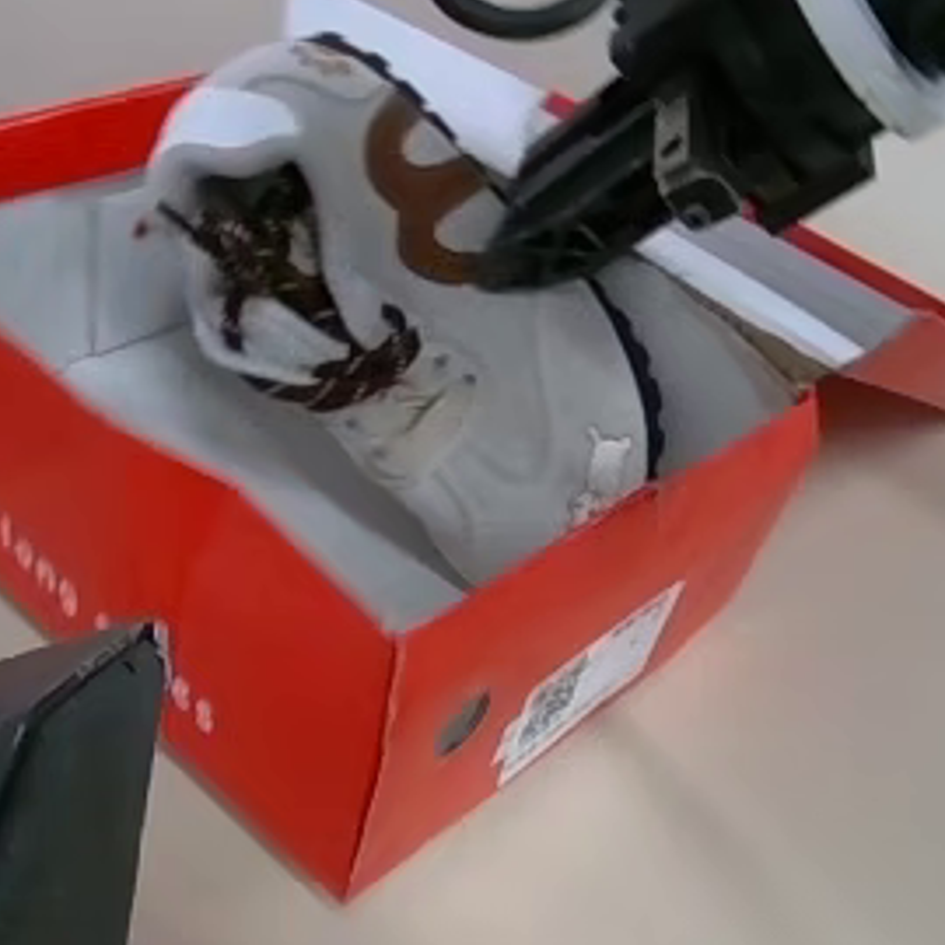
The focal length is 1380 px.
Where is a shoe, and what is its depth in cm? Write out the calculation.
Location: (334, 215)
Opposite edges: (294, 405), (502, 207)
Size in the image = sqrt((502 - 294)^2 + (405 - 207)^2) = 287 px
True size: about 7.1 cm
Depth = focal length * true size / size in the image = 1380 * 7.1 / 287 = 34.1 cm
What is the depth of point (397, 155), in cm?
32.2
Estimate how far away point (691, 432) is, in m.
0.334
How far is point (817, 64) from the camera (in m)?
0.265
